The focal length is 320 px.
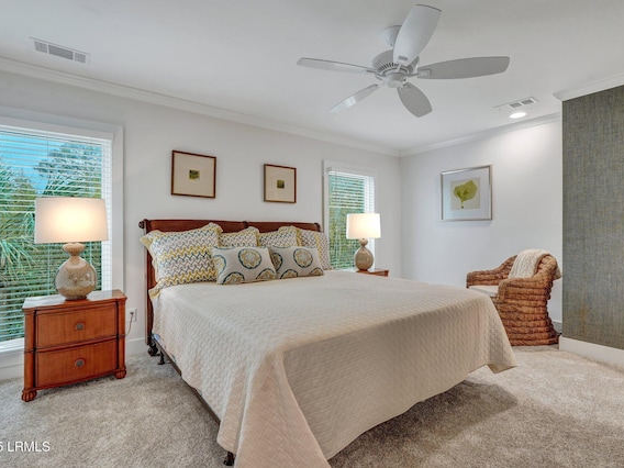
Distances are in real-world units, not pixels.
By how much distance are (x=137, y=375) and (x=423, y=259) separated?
162 inches

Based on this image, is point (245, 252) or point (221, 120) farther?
point (221, 120)

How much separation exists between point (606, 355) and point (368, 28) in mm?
3330

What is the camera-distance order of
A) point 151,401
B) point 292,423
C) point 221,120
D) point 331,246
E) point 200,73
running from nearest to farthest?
point 292,423, point 151,401, point 200,73, point 221,120, point 331,246

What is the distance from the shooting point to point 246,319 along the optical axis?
5.23ft

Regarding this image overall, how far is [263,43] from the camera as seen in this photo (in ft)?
7.43

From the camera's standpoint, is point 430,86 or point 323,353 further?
point 430,86

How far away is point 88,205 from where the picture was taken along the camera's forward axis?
92.8 inches

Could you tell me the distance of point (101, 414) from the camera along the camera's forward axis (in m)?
1.96

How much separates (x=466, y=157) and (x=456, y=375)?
3480 mm

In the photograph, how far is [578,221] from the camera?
9.68 ft

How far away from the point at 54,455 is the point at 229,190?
259cm

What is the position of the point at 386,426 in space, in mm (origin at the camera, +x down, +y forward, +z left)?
(1102, 1827, -424)

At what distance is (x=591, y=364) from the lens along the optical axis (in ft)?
8.90

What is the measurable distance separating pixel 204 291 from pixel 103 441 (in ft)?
3.18

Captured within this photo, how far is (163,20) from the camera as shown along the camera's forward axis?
2010 mm

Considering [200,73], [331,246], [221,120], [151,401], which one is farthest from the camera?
[331,246]

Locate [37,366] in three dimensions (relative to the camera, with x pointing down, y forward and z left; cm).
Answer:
(89, 215, 183)

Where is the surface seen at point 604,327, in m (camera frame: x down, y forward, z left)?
(0.83, 2.80, -2.58)

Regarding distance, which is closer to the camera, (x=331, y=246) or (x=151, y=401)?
(x=151, y=401)

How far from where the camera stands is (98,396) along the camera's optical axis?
2182 millimetres

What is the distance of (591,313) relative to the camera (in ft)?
9.46

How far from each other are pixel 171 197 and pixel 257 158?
1.09 metres
